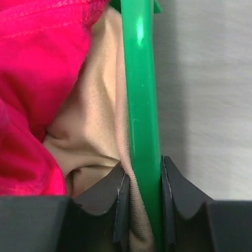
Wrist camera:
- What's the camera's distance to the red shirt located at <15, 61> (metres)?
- 0.117 m
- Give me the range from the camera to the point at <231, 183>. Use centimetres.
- 15.3 cm
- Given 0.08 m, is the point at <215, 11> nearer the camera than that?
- No
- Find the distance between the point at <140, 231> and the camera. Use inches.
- 3.9 in
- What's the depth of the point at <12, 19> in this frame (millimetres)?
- 117 mm
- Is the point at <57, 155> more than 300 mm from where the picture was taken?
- No
